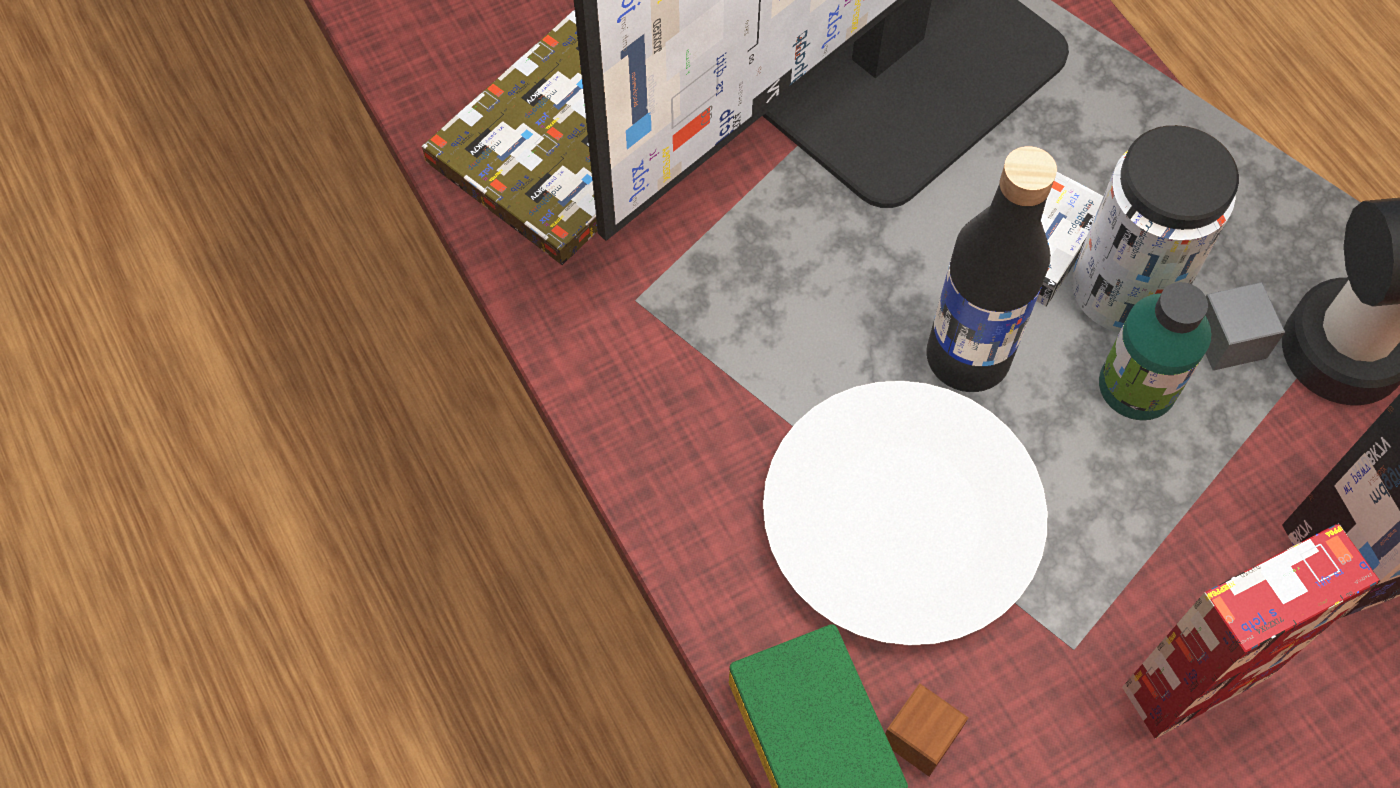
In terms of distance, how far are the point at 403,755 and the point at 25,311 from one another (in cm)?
72.9

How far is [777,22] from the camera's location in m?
1.012

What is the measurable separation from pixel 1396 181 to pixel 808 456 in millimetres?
1262

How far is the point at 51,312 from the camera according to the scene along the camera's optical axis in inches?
75.40

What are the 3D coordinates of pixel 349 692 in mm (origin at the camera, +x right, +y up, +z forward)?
(-375, -320, 1711)

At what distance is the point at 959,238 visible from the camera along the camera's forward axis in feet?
3.282

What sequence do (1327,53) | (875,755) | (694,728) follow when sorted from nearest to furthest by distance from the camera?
(875,755) → (694,728) → (1327,53)

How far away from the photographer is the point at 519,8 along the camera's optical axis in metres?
1.261

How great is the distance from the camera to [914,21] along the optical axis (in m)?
1.199

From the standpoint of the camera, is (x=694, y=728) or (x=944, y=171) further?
(x=694, y=728)

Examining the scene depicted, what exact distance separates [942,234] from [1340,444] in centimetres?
31.1

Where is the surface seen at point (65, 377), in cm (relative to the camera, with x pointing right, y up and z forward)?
(-74.5, 1.9, 187.7)

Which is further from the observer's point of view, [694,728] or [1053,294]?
[694,728]

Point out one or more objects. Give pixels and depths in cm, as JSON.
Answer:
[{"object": "box", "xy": [1248, 629], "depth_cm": 84.5}, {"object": "plate", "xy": [905, 512], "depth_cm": 106.8}]

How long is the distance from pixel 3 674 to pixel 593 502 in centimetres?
95.5

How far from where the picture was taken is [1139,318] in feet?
3.396

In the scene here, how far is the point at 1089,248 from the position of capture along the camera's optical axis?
1.093 meters

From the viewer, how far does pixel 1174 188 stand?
1.006m
